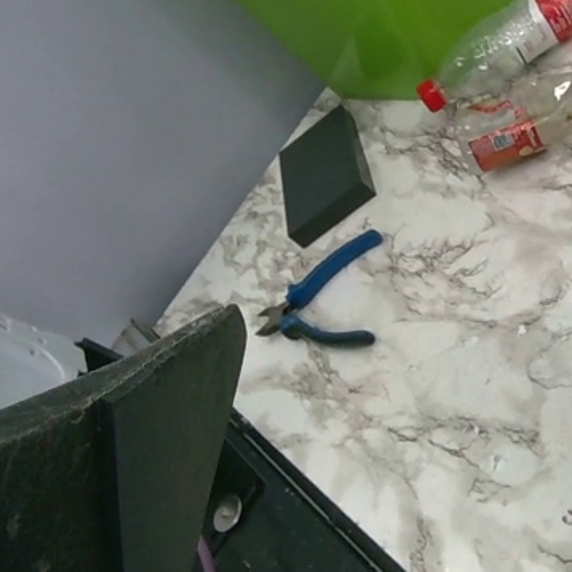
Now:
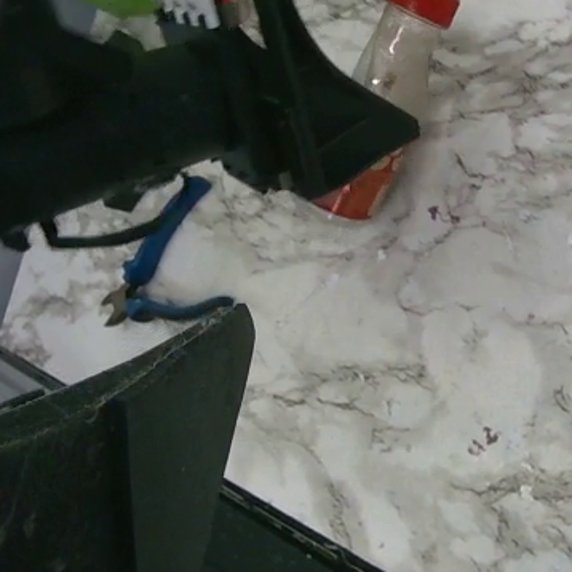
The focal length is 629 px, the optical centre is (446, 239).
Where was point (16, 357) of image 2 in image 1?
hidden
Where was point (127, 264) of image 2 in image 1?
[290, 288]
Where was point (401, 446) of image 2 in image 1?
[498, 500]
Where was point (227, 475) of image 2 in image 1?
[325, 490]
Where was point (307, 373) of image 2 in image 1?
[426, 415]
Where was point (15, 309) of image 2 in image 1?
[177, 305]
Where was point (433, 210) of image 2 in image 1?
out of view
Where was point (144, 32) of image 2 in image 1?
[359, 112]
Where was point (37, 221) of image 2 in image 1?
moved
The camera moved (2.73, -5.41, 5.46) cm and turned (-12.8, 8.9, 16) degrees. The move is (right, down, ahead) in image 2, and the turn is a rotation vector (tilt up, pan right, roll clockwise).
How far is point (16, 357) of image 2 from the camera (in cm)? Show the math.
Match in image 1: hidden, so can't triangulate
Estimated depth ≈ 62.9 cm
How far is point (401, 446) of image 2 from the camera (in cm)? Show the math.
Match in image 1: (498, 500)
Lens distortion: small
With the camera's turn undone = (498, 500) rotated by (12.8, -8.9, -16) degrees = (447, 338)
Disparity in y = 338 − 446 = -108 px
Pixels from centre = 338 − 239 = 99 px
Depth = (focal length × move down − pixels from centre × move ahead) ÷ disparity = (629 × (-5.41) − 99 × 5.46) ÷ (-108) = (-3402.89 − 540.54) ÷ (-108) = -3943.43 ÷ (-108) = 36.5 cm
